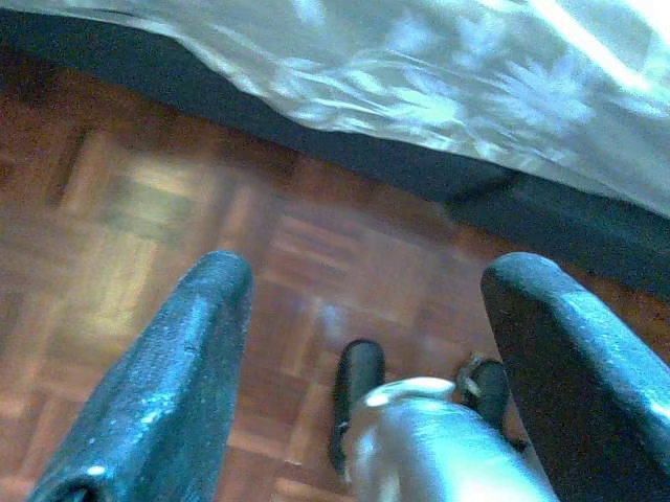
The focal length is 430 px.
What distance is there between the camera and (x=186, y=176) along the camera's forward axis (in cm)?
66.0

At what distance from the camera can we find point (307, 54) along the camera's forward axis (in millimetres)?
313

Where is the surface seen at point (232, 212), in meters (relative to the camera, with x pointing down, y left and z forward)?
(-0.058, 0.164, 0.662)

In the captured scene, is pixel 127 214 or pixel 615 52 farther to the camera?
pixel 127 214

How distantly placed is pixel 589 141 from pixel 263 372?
53.6 centimetres

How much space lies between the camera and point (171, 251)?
0.66 metres

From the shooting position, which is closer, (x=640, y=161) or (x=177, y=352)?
(x=177, y=352)

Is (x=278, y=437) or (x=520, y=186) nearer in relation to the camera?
(x=520, y=186)

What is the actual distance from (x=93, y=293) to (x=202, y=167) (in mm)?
256

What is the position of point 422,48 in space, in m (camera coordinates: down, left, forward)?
(-0.138, -0.058, 0.288)

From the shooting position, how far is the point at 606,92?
0.924ft

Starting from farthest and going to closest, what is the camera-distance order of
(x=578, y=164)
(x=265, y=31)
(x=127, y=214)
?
(x=127, y=214) → (x=578, y=164) → (x=265, y=31)

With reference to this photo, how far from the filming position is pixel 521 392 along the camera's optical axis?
8.7 centimetres

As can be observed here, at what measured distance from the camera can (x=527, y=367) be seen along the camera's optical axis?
8.4 centimetres

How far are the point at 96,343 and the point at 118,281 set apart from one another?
10.1 cm

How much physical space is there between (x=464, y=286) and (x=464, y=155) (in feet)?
1.03

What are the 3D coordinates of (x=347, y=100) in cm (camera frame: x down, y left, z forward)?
(-12.8, -0.8, 36.1)

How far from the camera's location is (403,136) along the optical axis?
406 mm

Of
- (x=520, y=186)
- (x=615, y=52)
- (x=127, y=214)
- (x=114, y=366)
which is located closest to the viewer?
(x=114, y=366)

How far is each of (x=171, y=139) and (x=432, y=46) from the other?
19.46 inches

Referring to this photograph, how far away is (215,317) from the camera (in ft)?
0.23

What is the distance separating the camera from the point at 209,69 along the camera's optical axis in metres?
0.41

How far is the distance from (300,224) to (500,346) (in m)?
0.58
